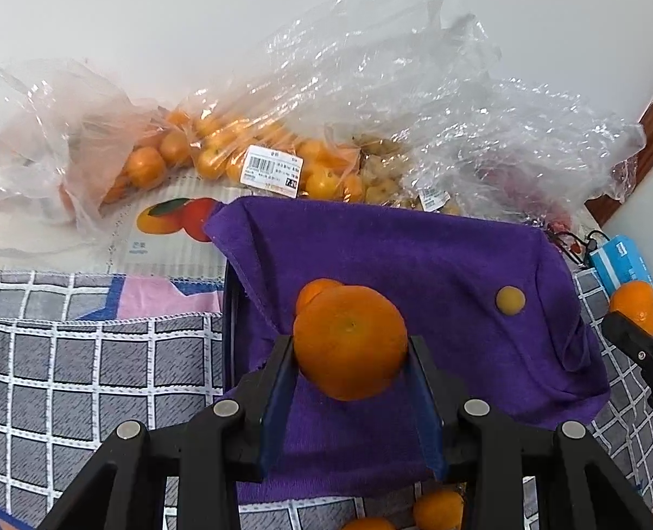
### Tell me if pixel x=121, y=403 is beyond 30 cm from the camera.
No.

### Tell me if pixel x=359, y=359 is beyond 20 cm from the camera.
No.

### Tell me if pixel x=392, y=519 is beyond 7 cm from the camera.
Yes.

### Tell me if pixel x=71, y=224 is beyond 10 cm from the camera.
Yes.

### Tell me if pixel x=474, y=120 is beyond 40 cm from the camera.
No.

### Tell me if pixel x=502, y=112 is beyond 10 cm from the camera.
Yes.

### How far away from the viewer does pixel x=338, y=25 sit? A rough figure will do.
Roughly 22 cm.

